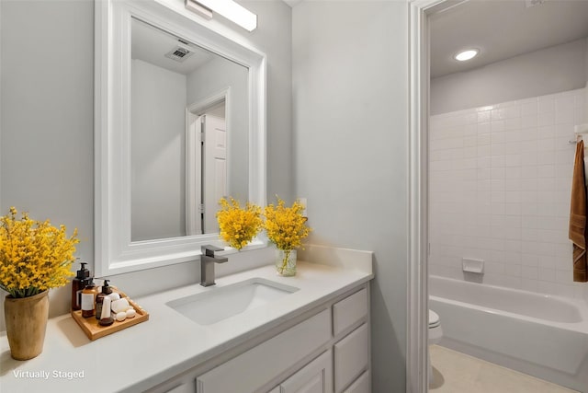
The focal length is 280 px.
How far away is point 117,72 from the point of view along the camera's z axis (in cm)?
105

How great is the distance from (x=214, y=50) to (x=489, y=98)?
2.55 metres

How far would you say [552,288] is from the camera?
229cm

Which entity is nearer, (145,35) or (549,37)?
(145,35)

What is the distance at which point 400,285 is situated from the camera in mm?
1351

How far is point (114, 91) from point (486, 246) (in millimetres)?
3072

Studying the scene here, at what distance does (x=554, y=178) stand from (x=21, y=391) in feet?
10.6

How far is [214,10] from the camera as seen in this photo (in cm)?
131

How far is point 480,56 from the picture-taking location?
8.04 ft

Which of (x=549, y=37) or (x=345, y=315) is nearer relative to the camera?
(x=345, y=315)

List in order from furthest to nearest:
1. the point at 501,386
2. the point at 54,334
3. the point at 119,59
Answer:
1. the point at 501,386
2. the point at 119,59
3. the point at 54,334

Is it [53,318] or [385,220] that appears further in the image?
[385,220]

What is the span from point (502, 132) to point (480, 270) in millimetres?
1286

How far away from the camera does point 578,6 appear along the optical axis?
1788 mm

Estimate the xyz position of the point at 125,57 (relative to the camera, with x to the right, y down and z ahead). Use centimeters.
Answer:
(-65, -53, 107)

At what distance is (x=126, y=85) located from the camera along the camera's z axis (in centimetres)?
108

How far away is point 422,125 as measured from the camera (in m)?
1.29

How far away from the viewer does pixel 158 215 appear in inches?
47.4

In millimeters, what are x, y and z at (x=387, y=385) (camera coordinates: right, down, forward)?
(464, 936, 1387)

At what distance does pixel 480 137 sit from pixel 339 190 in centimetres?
196

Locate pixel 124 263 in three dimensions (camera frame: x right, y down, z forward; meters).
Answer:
(-0.64, 0.25, 1.05)

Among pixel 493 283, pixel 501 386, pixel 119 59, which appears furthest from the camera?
pixel 493 283

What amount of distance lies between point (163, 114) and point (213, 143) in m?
0.27
